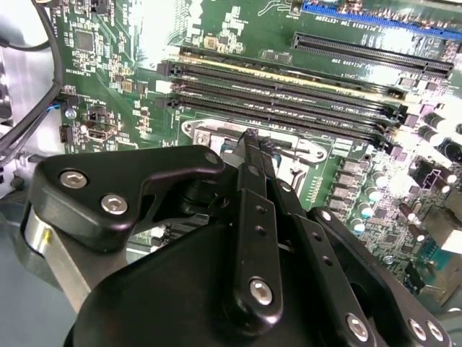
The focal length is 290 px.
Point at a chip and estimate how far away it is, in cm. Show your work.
Pixel: (84, 39)
Edges: (84, 32), (84, 50)
Size in the image = 50 - 32 = 18 px
Physical size: about 1.1 cm
Distance = focal length * physical size / size in the image = 290 * 1.1 / 18 = 17.7 cm
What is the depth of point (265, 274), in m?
0.07
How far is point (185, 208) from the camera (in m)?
0.11
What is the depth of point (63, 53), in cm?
19.0
